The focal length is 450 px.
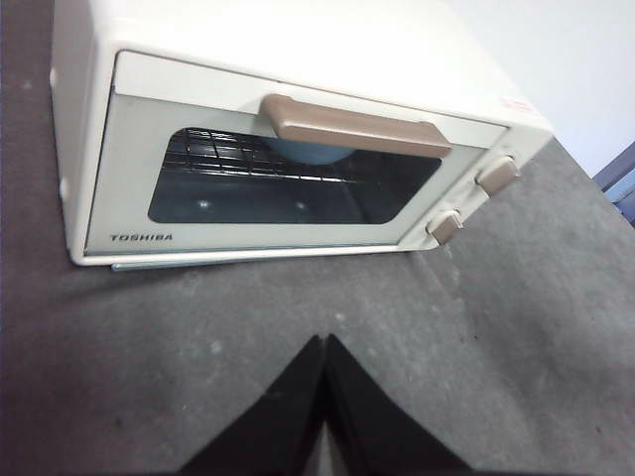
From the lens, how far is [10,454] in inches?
10.11

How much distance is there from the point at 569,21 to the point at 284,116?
1.050 metres

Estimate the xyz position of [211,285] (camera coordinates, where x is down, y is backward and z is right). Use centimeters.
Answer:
(4.0, -38.9, -9.8)

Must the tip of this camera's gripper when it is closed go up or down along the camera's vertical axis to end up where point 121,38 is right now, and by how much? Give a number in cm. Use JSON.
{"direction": "up", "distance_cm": 12.0}

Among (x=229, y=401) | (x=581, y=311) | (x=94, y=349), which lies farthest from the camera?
(x=581, y=311)

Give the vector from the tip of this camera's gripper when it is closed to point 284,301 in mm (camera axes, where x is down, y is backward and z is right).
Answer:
(29, -291, -39)

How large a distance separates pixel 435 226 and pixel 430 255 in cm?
10.5

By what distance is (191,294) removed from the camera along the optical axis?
0.375 metres

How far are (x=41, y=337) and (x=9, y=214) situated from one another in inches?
4.28

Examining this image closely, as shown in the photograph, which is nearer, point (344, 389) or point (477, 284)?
point (344, 389)

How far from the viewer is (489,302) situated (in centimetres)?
55.6

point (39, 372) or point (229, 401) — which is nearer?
point (39, 372)

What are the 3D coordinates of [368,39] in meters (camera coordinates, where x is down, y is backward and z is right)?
(-0.146, -0.329, 0.032)

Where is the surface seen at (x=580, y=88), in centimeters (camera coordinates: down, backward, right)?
(-41.1, -123.9, 70.0)

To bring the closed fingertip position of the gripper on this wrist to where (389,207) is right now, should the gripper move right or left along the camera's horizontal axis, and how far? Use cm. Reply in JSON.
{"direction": "right", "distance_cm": 5.9}

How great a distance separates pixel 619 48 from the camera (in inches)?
45.38

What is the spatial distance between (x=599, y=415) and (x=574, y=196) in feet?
1.711

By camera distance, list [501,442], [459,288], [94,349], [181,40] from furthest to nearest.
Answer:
[459,288] > [501,442] > [94,349] > [181,40]

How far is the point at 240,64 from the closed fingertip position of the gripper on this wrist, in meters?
0.168

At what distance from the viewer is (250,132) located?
27.2 centimetres

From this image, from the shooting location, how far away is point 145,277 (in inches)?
14.37

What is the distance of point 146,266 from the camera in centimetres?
35.0

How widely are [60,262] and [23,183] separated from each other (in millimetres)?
83

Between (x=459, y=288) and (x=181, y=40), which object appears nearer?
(x=181, y=40)

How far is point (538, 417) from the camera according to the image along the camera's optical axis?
0.468 m

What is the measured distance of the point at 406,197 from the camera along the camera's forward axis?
411 millimetres

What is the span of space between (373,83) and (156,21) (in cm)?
13.1
